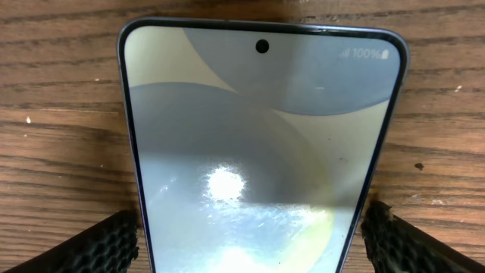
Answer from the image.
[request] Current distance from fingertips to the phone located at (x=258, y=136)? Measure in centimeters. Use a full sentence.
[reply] From the fingertips, the distance to the phone located at (x=258, y=136) comes to 3.9 centimeters.
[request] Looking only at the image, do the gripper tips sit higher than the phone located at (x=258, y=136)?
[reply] No.
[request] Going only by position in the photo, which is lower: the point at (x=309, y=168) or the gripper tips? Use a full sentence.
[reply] In the photo, the gripper tips appear lower than the point at (x=309, y=168).
